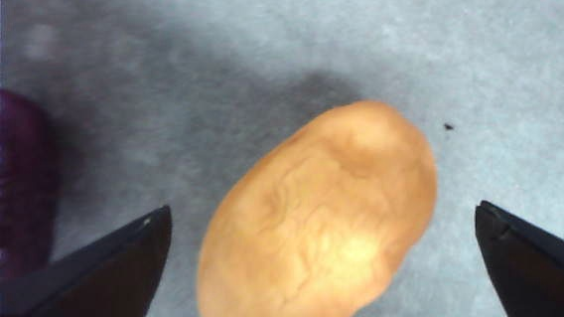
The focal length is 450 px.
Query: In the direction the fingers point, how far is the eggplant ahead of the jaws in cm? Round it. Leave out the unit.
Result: 4
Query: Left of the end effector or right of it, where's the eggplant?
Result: left
